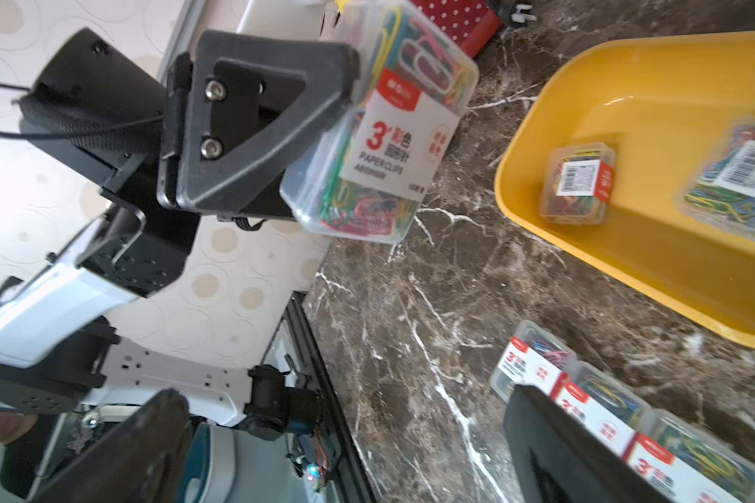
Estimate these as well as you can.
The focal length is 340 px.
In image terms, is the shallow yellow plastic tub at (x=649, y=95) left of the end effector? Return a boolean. False
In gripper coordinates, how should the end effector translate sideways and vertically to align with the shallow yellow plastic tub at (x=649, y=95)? 268 mm to the right, 40 mm up.
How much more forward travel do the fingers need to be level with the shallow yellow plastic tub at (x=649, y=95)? 254 mm.
